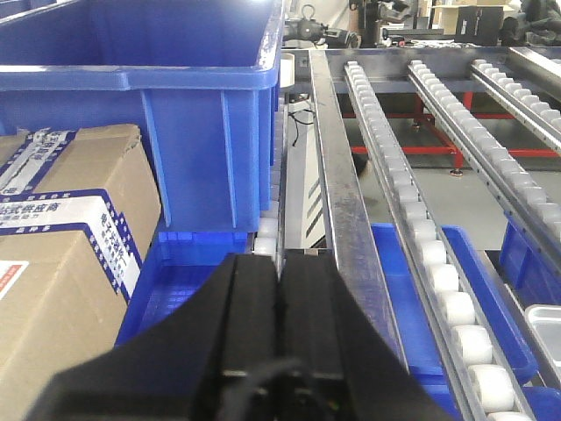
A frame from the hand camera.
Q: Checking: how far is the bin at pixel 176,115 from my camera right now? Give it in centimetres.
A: 35.9 cm.
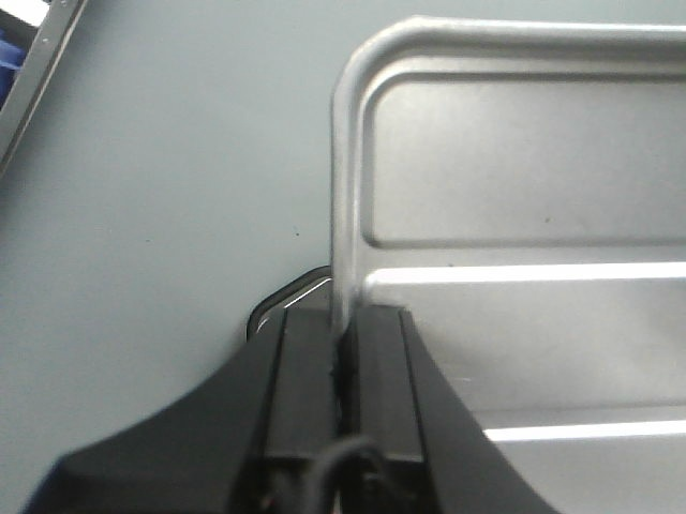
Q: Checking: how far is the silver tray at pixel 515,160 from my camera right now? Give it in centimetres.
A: 12.8 cm.
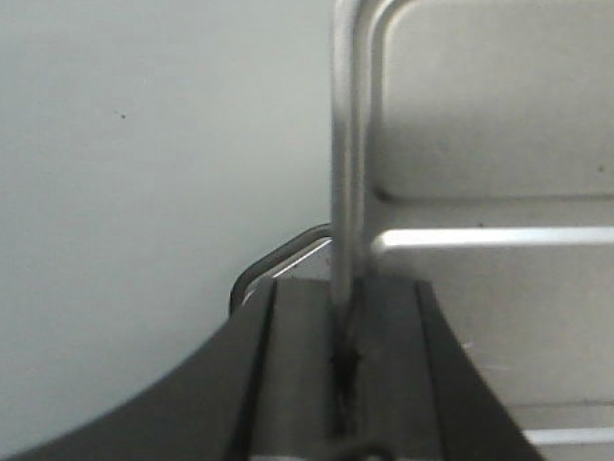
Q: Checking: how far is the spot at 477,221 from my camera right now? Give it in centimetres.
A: 12.5 cm.
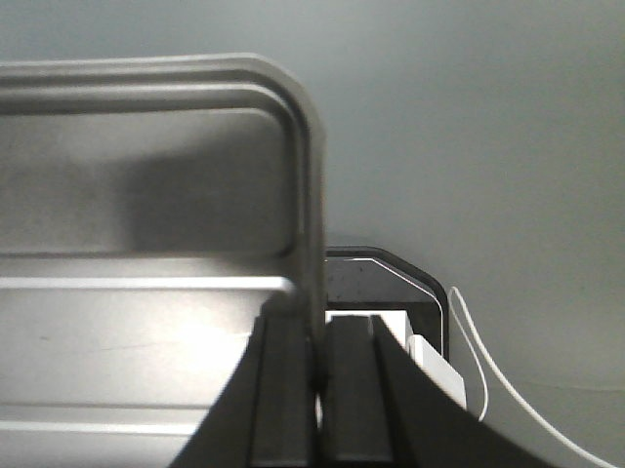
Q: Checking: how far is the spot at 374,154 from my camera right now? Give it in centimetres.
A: 93.6 cm.
